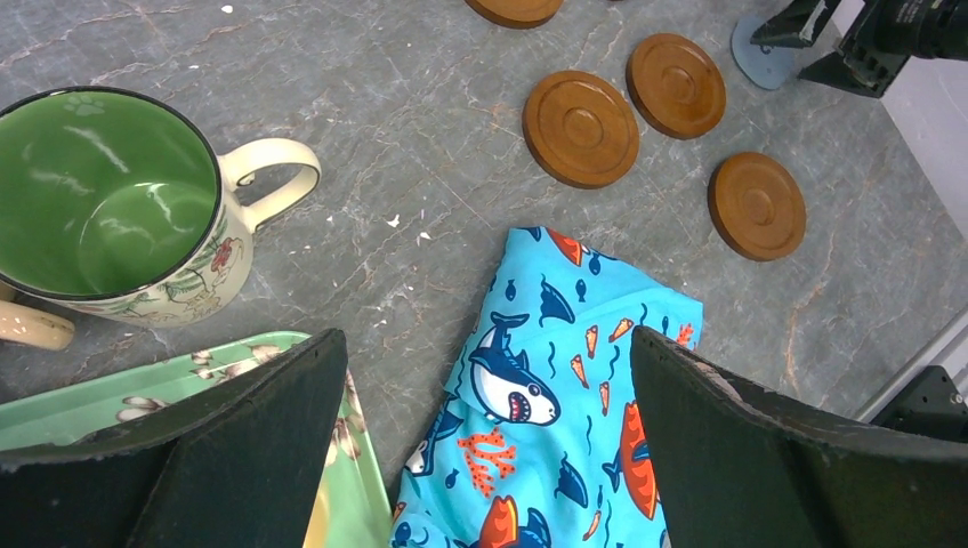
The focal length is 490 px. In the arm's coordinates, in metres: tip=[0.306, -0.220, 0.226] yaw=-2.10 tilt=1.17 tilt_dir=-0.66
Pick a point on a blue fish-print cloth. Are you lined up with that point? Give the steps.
Blue fish-print cloth: at (529, 468)
Going straight down, the gripper lands at: (400, 378)
Error right in the image ≈ 0.084 m
Error up in the image ≈ -0.061 m
Image right, in the arm's axes = (cos(yaw), sin(yaw)) = (cos(-2.10), sin(-2.10)) = (-0.505, -0.863)
Image up, in the arm's axes = (-sin(yaw), cos(yaw)) = (0.863, -0.505)
Move = error right × image right + error up × image up = 0.084 × (-0.505, -0.863) + (-0.061) × (0.863, -0.505) = (-0.095, -0.042) m
New position = tip + move = (0.306, -0.220) + (-0.095, -0.042) = (0.211, -0.262) m
Distance to move = √((-0.095)² + (-0.042)²) = 0.104 m
Lined up (within 0.02 m)? 0.104 ≥ 0.02, so no
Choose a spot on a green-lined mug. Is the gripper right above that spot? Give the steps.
Green-lined mug: at (129, 227)
Going straight down, the gripper lands at: (400, 378)
Error right in the image ≈ -0.176 m
Error up in the image ≈ 0.092 m
Image right, in the arm's axes = (cos(yaw), sin(yaw)) = (cos(-2.10), sin(-2.10)) = (-0.505, -0.863)
Image up, in the arm's axes = (-sin(yaw), cos(yaw)) = (0.863, -0.505)
Move = error right × image right + error up × image up = -0.176 × (-0.505, -0.863) + 0.092 × (0.863, -0.505) = (0.168, 0.105) m
New position = tip + move = (0.306, -0.220) + (0.168, 0.105) = (0.474, -0.115) m
Distance to move = √(0.168² + 0.105²) = 0.198 m
Lined up (within 0.02 m)? 0.198 ≥ 0.02, so no
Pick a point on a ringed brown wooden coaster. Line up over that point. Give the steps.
Ringed brown wooden coaster: at (677, 88)
Going straight down, the gripper lands at: (400, 378)
Error right in the image ≈ 0.256 m
Error up in the image ≈ 0.278 m
Image right, in the arm's axes = (cos(yaw), sin(yaw)) = (cos(-2.10), sin(-2.10)) = (-0.505, -0.863)
Image up, in the arm's axes = (-sin(yaw), cos(yaw)) = (0.863, -0.505)
Move = error right × image right + error up × image up = 0.256 × (-0.505, -0.863) + 0.278 × (0.863, -0.505) = (0.111, -0.361) m
New position = tip + move = (0.306, -0.220) + (0.111, -0.361) = (0.417, -0.581) m
Distance to move = √(0.111² + (-0.361)²) = 0.378 m
Lined up already (within 0.02 m)? 0.378 ≥ 0.02, so no
